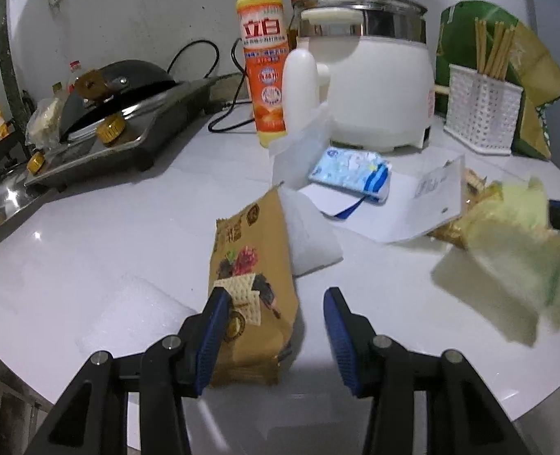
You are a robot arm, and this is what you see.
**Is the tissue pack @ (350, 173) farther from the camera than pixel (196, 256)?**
Yes

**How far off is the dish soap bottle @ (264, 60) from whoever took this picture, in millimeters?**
Approx. 233 millimeters

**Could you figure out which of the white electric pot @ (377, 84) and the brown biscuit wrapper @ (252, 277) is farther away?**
The white electric pot

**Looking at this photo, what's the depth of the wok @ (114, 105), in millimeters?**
Approx. 344 millimeters

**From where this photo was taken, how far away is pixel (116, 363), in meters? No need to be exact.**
Approx. 0.06 meters

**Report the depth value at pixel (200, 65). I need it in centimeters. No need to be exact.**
Approx. 54 centimeters

